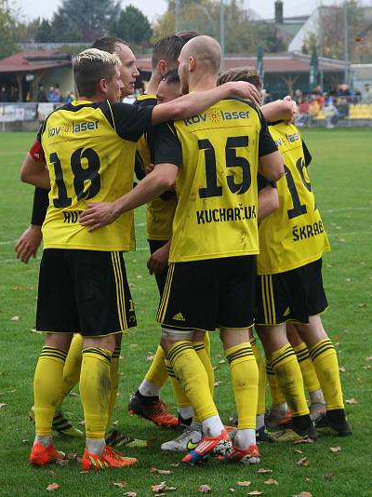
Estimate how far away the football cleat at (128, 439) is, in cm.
558.2
